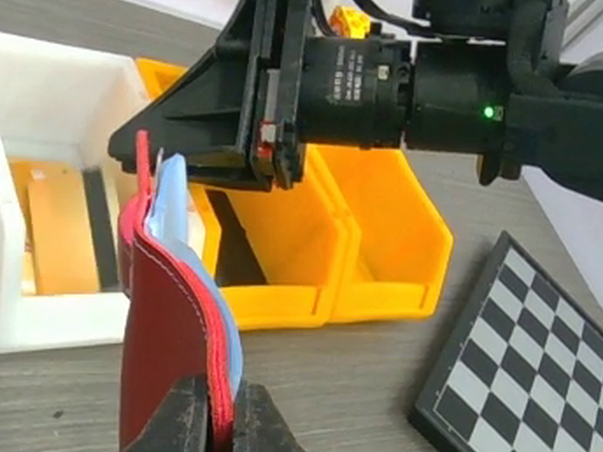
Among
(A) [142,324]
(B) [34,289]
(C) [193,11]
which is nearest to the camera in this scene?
(A) [142,324]

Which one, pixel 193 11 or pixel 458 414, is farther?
pixel 193 11

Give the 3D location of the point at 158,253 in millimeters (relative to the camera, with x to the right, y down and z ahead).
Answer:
(-32, 6, 169)

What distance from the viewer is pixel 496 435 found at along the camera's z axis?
58.2cm

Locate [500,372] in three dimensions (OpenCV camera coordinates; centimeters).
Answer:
(16.4, 12.3, 63.8)

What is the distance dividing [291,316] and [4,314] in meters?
0.202

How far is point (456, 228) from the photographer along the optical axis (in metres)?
0.790

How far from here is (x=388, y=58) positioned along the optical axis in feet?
1.283

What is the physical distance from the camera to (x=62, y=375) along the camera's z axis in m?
0.409

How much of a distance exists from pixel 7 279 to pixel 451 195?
1.837 feet

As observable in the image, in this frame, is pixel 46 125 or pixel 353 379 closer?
pixel 46 125

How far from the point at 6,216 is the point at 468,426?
0.374 meters

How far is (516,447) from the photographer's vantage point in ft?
1.922

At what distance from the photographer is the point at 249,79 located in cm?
38.9

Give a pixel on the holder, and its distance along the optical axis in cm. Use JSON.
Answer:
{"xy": [162, 319], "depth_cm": 16.2}

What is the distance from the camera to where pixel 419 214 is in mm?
613

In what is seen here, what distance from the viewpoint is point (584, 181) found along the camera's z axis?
361 mm

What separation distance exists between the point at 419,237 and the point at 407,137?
22.5 centimetres
